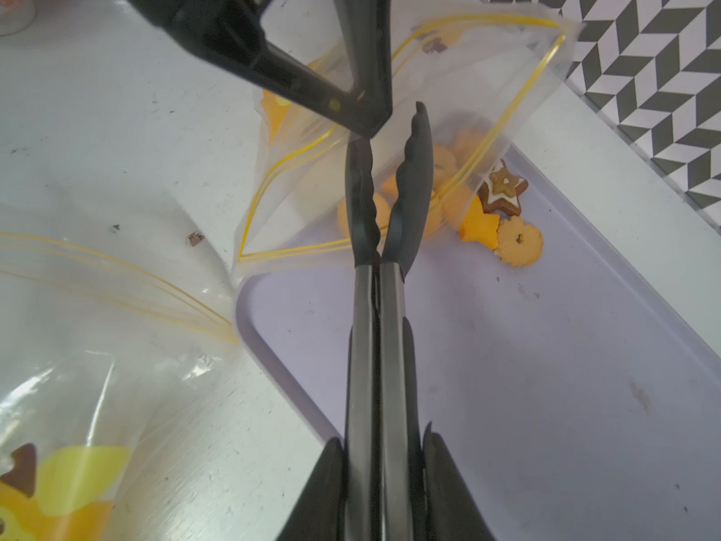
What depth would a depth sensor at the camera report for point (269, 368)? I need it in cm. 20.1 centimetres.
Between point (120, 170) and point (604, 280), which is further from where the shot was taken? Point (604, 280).
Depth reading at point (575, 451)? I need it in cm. 23.0 centimetres.
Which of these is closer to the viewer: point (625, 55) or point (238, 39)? Point (238, 39).
